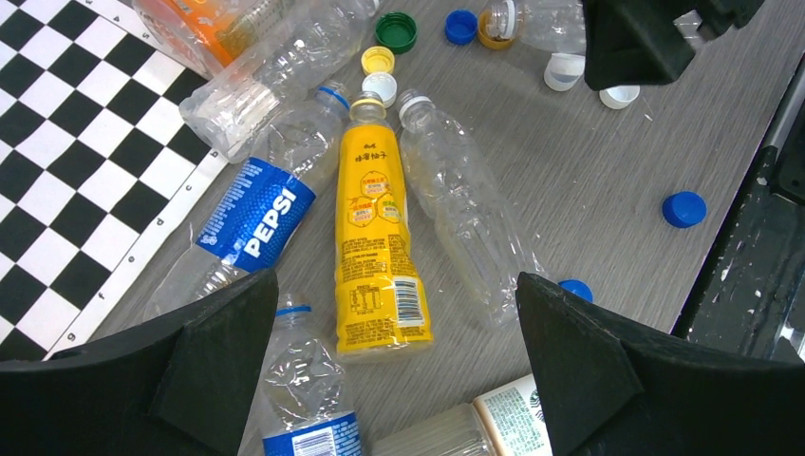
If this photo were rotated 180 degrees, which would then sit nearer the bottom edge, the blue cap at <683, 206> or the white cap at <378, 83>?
the white cap
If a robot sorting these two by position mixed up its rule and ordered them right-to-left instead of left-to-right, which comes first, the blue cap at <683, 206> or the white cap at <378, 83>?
the blue cap
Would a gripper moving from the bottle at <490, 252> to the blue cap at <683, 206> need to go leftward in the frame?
no
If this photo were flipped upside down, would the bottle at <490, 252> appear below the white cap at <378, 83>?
no
